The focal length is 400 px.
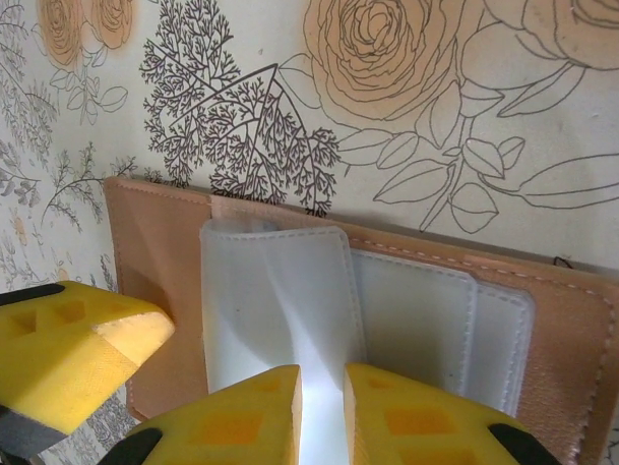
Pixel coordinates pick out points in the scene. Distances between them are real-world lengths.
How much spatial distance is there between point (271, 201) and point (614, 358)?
0.082 metres

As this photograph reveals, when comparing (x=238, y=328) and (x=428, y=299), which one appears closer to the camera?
(x=428, y=299)

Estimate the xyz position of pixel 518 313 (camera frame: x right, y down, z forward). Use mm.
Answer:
(40, 15, 74)

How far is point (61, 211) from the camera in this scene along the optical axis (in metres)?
0.200

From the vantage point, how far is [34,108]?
19.4 cm

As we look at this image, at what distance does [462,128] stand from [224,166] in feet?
0.230

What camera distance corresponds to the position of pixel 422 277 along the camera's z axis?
0.084 m

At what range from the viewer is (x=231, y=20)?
10.5 centimetres

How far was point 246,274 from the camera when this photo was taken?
10.3cm

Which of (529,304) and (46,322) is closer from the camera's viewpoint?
(529,304)

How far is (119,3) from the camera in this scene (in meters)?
0.134

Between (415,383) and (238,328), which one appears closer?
(415,383)

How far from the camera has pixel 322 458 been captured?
0.348 feet

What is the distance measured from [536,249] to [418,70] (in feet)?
0.135

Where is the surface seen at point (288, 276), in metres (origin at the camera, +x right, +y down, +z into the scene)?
(-0.005, 0.011, 0.097)

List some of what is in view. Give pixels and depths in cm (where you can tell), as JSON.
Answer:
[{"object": "flowered counter", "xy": [498, 110], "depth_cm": 7.1}, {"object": "greyish clear pockets", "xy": [416, 313]}]

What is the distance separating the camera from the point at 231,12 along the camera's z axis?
0.104 metres

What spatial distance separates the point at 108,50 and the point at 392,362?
0.144 metres
